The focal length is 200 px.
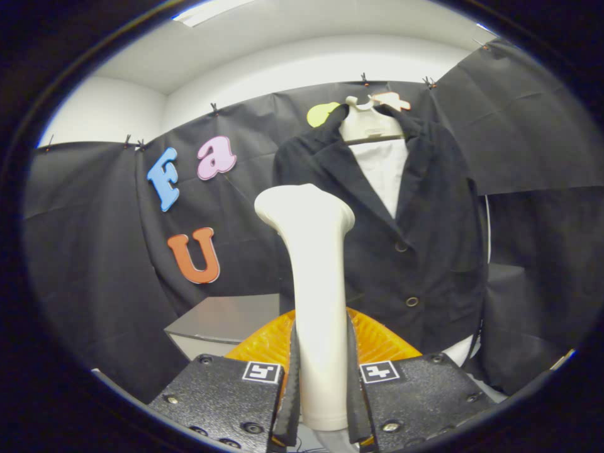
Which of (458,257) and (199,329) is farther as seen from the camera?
(199,329)

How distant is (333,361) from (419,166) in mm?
366

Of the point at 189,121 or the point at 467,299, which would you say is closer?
the point at 467,299

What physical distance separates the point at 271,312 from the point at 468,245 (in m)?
0.53

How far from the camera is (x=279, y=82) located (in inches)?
30.30

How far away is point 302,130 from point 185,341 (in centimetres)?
96.7

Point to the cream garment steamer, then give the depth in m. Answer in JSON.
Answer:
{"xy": [317, 277], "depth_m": 0.113}

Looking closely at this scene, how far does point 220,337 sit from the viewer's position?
405mm

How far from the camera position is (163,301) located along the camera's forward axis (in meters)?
0.83

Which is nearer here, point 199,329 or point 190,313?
point 199,329

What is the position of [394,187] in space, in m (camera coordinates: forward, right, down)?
(0.334, 0.165, -0.083)

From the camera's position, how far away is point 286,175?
0.38 m

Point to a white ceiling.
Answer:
(307,32)

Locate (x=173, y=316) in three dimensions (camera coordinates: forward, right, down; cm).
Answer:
(85.6, -74.6, 56.9)

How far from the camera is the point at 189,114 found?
81.1 cm

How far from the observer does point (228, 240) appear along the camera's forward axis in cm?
83.1

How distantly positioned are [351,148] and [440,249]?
27.4 cm

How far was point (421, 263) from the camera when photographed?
11.94 inches

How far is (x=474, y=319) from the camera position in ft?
0.88

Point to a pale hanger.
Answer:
(367, 123)
